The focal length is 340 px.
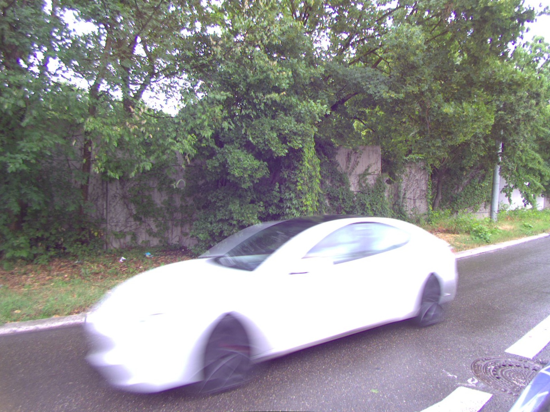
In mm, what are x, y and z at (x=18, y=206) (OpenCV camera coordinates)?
(-5093, 9, 6814)

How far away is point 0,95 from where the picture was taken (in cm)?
460

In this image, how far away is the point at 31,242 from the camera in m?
8.02

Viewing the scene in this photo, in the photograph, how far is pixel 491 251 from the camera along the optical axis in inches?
412

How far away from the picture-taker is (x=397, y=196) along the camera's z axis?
15504 mm

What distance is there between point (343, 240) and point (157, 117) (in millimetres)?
4576

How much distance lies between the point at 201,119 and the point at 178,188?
4.21 m

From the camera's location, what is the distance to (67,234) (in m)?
7.88

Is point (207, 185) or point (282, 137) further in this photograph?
point (207, 185)

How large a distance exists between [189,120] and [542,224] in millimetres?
20152

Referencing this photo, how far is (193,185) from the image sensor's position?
9311 mm

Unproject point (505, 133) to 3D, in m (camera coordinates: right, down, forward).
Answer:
(10.84, -3.30, 15.89)

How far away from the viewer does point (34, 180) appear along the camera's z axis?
7545 mm

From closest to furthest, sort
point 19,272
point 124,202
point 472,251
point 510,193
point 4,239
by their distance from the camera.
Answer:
1. point 19,272
2. point 4,239
3. point 124,202
4. point 472,251
5. point 510,193

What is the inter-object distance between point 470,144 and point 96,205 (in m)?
15.2

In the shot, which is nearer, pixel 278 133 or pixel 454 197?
pixel 278 133

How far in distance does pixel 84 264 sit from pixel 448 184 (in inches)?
721

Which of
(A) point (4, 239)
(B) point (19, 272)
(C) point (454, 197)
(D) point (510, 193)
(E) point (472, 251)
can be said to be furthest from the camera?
(D) point (510, 193)

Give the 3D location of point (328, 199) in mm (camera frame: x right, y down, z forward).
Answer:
(1846, -212, 11723)

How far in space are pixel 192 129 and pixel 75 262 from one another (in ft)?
11.9

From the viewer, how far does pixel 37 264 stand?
7.03 m

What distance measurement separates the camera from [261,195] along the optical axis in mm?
8141

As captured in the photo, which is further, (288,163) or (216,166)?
(288,163)
